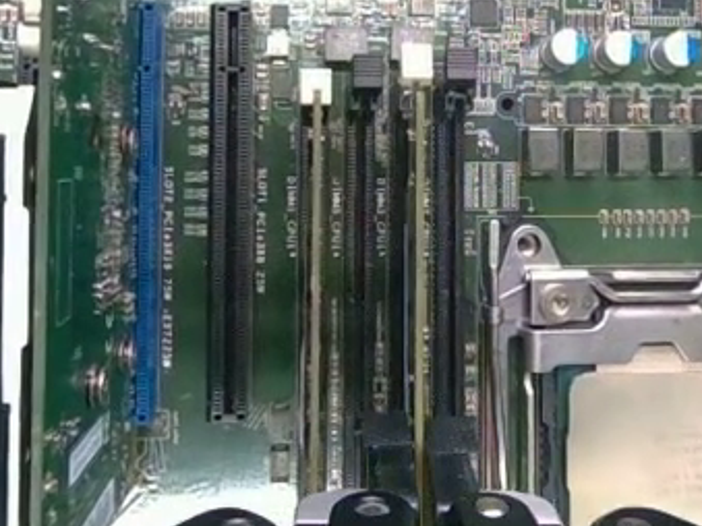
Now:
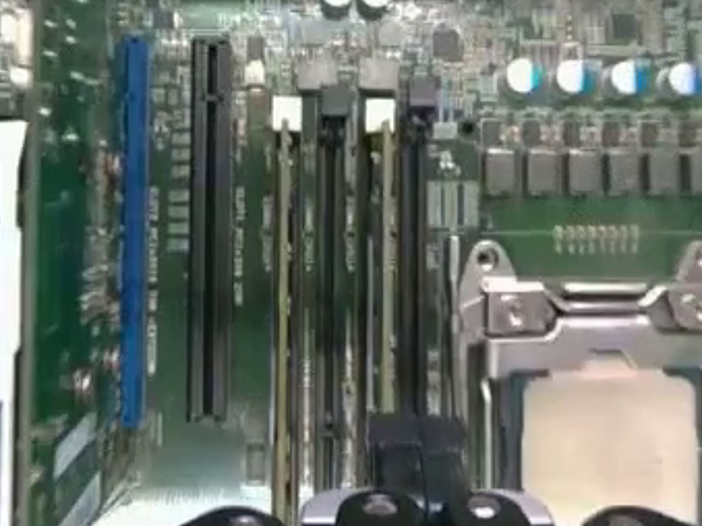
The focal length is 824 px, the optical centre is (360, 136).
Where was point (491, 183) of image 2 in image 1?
[533, 163]
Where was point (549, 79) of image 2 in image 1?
[595, 51]
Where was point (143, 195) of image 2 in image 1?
[158, 175]
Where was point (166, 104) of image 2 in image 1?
[182, 77]
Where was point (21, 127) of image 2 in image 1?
[29, 95]
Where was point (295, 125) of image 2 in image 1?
[326, 98]
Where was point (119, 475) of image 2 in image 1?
[133, 478]
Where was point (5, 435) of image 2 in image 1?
[13, 440]
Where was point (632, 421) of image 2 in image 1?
[685, 418]
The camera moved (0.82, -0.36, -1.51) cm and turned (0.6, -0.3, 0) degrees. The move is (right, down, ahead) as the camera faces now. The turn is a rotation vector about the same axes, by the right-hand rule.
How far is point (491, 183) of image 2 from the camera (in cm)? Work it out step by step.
Match in image 1: (533, 163)
Lens distortion: small
Without the rotation = (533, 163) rotated by (-0.6, 0.3, 0) degrees = (538, 172)
Shift in x = 538 - 491 = 47 px
Pixels from centre = 538 - 360 = 178 px
Depth = (focal length * move right - pixels from centre * move ahead) / shift = (824 * 0.82 - 178 * (-1.51)) / 47 = (675.68 - (-268.78)) / 47 = 944.46 / 47 = 20.1 cm
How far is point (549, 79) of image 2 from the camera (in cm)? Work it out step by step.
Match in image 1: (595, 51)
Lens distortion: small
Without the rotation = (595, 51) rotated by (-0.6, 0.3, 0) degrees = (599, 60)
Shift in x = 599 - 549 = 50 px
Pixels from centre = 599 - 360 = 239 px
Depth = (focal length * move right - pixels from centre * move ahead) / shift = (824 * 0.82 - 239 * (-1.51)) / 50 = (675.68 - (-360.89)) / 50 = 1036.57 / 50 = 20.7 cm
